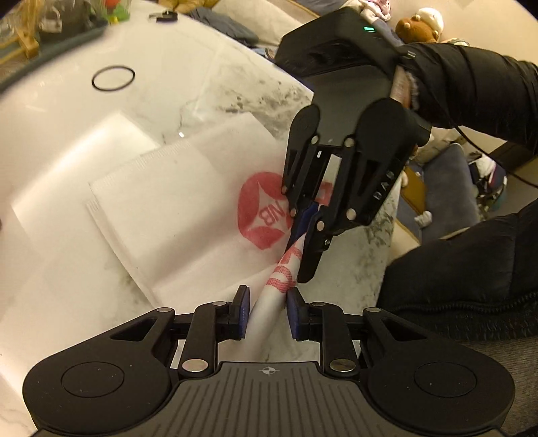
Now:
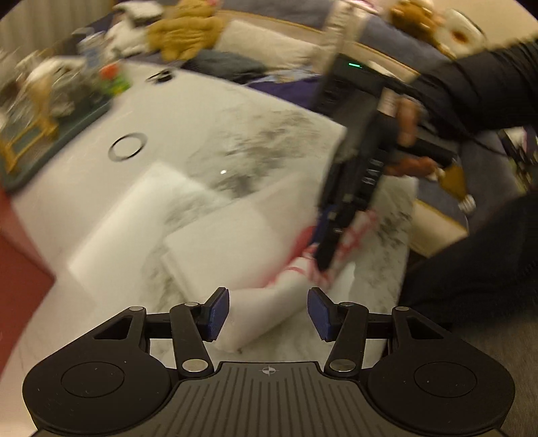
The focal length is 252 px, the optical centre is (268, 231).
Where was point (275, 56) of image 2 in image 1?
[271, 32]
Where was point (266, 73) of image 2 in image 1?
[257, 45]
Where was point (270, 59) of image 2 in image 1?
[265, 33]
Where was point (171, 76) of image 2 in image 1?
[176, 19]
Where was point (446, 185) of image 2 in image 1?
[407, 195]
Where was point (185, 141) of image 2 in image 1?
[180, 86]
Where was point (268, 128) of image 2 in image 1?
[271, 96]
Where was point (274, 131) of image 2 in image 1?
[276, 101]
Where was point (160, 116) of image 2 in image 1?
[156, 55]
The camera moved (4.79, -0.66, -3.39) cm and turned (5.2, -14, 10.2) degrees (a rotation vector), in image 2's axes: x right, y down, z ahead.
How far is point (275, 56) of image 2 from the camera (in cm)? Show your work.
In image 1: (271, 32)
Lens distortion: too large to triangulate
Depth ~ 97.7 cm
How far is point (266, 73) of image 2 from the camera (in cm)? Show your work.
In image 1: (257, 45)
Lens distortion: too large to triangulate
Depth ~ 99.2 cm
